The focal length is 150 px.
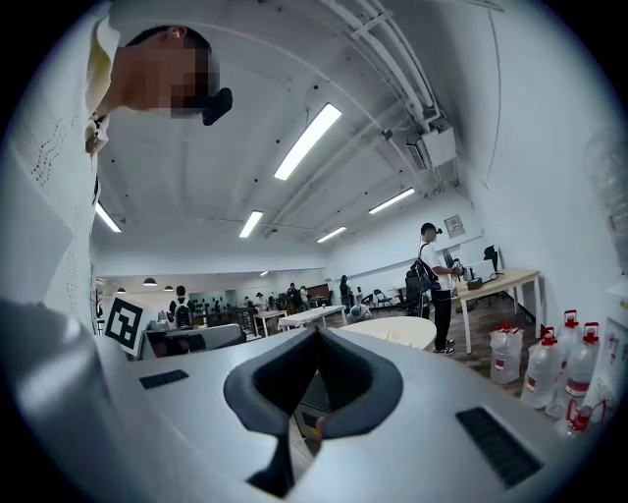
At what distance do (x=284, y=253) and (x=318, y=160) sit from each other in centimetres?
433.4

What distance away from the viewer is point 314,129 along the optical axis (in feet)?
5.20

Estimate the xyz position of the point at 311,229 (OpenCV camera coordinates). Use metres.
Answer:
(-0.200, -1.095, 6.003)

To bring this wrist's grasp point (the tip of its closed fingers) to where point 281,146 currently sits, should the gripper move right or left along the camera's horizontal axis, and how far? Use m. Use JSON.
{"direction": "left", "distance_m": 0.754}

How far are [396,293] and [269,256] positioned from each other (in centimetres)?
549.7

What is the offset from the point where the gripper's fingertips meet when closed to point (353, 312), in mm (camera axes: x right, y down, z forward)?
(1014, 1482, 3675)

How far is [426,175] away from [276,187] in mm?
4449

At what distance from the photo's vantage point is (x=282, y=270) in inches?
251.39

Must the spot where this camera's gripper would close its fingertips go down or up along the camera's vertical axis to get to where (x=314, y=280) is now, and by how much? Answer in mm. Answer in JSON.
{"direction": "down", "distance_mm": 1297}

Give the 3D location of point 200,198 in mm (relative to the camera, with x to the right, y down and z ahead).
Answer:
(-3395, -1676, 3527)

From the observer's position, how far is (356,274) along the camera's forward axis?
6880 millimetres

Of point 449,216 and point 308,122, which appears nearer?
point 308,122

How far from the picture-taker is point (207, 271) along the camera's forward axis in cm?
440.8

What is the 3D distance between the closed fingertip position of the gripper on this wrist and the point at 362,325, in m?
1.90

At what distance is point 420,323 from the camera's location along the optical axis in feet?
3.95

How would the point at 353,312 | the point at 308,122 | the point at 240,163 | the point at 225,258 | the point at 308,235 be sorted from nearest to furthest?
the point at 308,122, the point at 240,163, the point at 353,312, the point at 225,258, the point at 308,235

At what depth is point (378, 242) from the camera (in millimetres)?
5954

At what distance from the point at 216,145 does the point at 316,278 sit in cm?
708.8

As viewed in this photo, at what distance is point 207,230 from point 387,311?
7.57 metres

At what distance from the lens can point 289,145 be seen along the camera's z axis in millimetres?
2725

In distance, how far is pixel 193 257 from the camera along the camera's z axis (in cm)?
419.9

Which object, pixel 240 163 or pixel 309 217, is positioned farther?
pixel 309 217

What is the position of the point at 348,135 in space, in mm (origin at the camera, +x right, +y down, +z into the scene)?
(671, -2506, 2523)

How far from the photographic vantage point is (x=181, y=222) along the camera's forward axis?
13.428 feet

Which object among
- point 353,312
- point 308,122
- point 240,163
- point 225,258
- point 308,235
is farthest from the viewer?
point 308,235

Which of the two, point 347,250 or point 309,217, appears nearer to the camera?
point 309,217

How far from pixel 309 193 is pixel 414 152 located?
279.9cm
